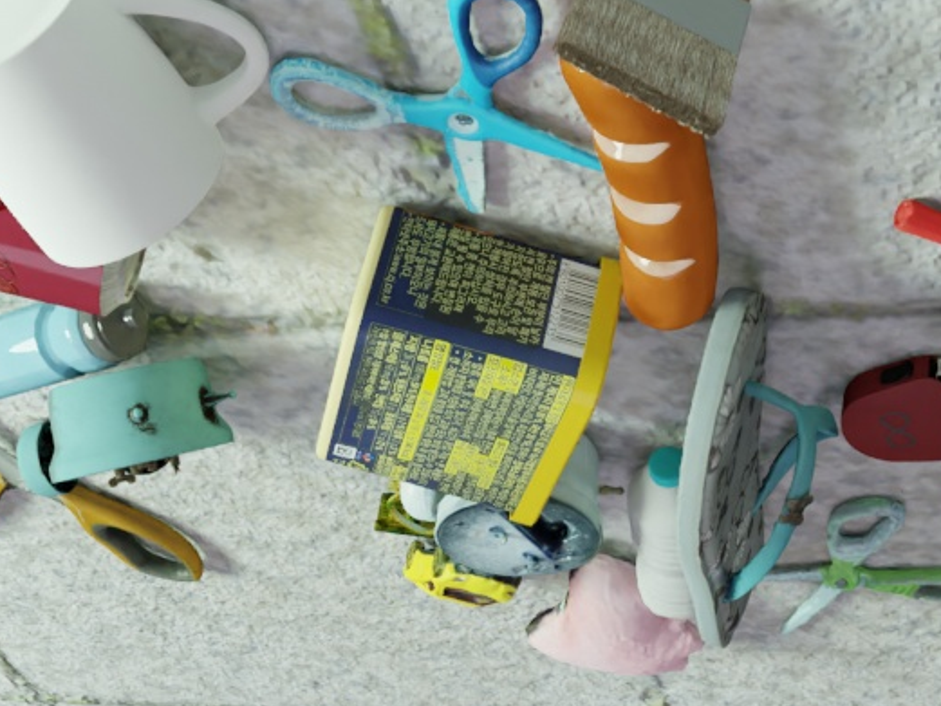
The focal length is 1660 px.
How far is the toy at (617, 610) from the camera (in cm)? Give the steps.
Endpoints: (570, 575), (685, 667)
Physical span ≈ 8.4 cm
Span in the image = √((685 - 570)² + (667 - 575)²) = 147 px
Depth = focal length · physical span / span in the image = 1660 · 8.4 / 147 = 94.9 cm
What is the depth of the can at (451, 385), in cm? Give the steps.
Endpoints: (505, 235), (439, 490)
Physical span ≈ 11.4 cm
Span in the image = √((505 - 439)² + (490 - 235)²) = 263 px
Depth = focal length · physical span / span in the image = 1660 · 11.4 / 263 = 72.0 cm
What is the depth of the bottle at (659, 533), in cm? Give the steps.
Endpoints: (657, 446), (670, 619)
Physical span ≈ 8.8 cm
Span in the image = √((670 - 657)² + (619 - 446)²) = 173 px
Depth = focal length · physical span / span in the image = 1660 · 8.8 / 173 = 84.4 cm
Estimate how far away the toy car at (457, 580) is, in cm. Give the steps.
Endpoints: (407, 553), (511, 600)
Physical span ≈ 6.3 cm
Span in the image = √((511 - 407)² + (600 - 553)²) = 114 px
Depth = focal length · physical span / span in the image = 1660 · 6.3 / 114 = 91.7 cm
